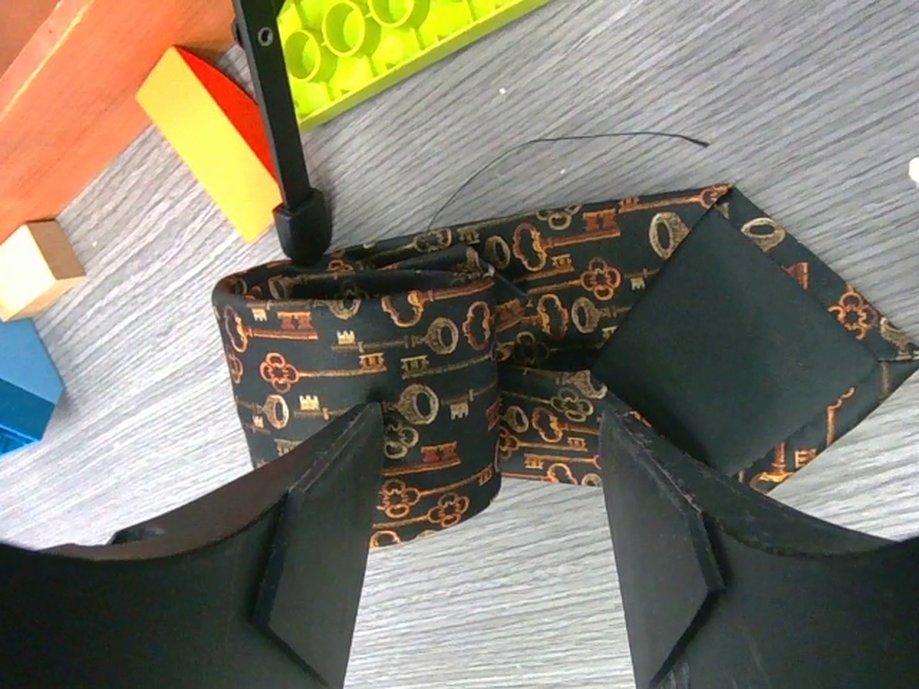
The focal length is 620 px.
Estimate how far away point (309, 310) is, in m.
0.138
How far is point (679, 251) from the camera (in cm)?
14.8
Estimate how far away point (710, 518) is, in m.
0.079
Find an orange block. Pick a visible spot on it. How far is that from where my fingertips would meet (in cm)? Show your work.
Where the fingertips would meet: pixel (486, 422), depth ≈ 14.9 cm
Orange block: pixel (206, 114), depth ≈ 17.9 cm
Forward = object depth - fingertip depth = 17.9 - 14.9 = 3.0 cm
Right of the fingertips ≈ -8.2 cm
Down from the fingertips ≈ -8.6 cm
Distance = √(forward² + right² + down²) = √(3.0² + (-8.2)² + (-8.6)²) = 12.3 cm
